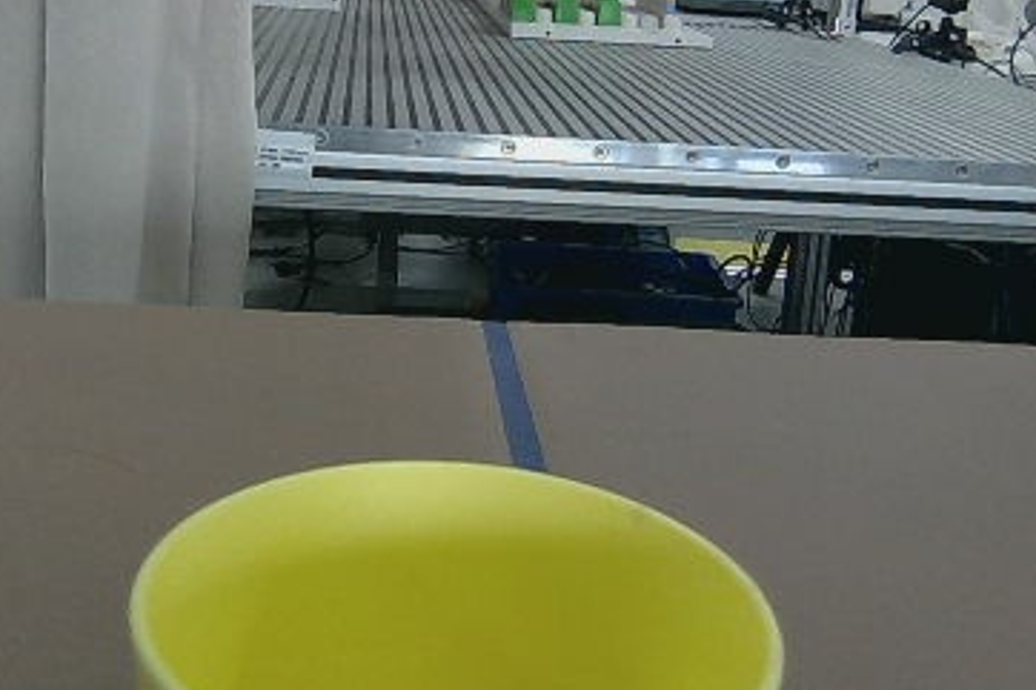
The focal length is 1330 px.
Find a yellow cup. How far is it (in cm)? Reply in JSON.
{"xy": [407, 651], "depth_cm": 20.0}
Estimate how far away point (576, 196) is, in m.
1.140
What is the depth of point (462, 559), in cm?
19.8
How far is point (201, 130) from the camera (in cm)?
109.9
